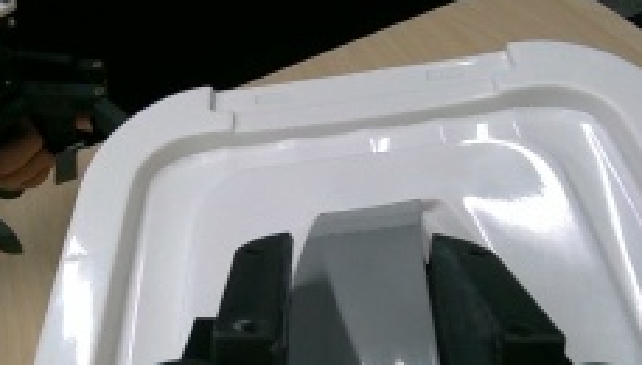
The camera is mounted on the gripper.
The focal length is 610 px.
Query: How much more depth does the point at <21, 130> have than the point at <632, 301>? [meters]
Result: 0.275 m.
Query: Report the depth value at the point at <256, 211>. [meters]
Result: 0.162 m.
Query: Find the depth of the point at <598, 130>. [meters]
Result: 0.172 m.
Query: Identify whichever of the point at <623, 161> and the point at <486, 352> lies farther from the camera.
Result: The point at <623, 161>.
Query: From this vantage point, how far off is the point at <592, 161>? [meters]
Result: 0.162 m.
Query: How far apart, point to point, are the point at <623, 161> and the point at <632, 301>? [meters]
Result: 0.052 m.
